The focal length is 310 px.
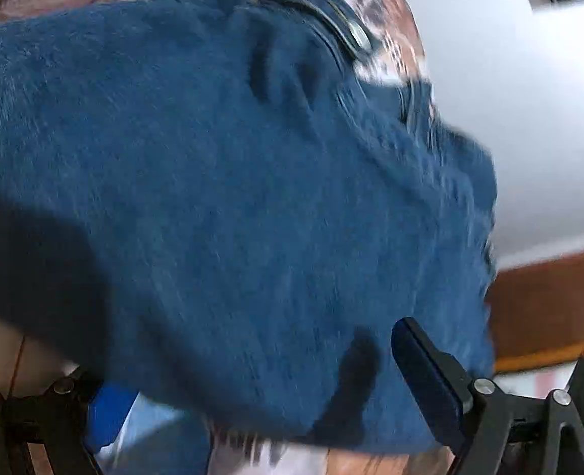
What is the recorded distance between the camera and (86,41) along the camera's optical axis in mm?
71

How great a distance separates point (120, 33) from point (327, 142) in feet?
0.35

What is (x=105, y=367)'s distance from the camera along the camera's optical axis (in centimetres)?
7.2

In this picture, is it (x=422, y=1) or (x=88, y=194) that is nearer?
(x=88, y=194)

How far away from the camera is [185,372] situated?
84 mm

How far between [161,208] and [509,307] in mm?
2305

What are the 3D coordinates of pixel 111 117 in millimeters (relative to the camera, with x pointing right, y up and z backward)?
(-56, 38, -80)

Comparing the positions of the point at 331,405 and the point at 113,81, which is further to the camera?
the point at 331,405

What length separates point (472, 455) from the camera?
0.05 m

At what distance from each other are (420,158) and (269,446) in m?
0.20

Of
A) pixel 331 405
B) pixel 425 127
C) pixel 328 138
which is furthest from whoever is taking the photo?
pixel 425 127

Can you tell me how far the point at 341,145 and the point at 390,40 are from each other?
1.230 feet

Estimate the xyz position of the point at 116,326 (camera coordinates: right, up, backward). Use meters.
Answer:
(-0.048, -0.025, -0.073)

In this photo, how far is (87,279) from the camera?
0.227ft

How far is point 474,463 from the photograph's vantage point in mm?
43

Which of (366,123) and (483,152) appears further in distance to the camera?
(483,152)

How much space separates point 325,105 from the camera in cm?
14.6

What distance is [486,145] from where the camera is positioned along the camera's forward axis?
1.39m

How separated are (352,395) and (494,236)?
2269mm

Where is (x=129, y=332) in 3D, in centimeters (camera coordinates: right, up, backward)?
(-4.5, -2.7, -7.5)

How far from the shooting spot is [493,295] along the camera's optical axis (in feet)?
6.13

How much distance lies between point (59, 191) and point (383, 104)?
0.21 metres

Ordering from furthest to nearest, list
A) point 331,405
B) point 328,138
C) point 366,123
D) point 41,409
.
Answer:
point 366,123, point 328,138, point 331,405, point 41,409
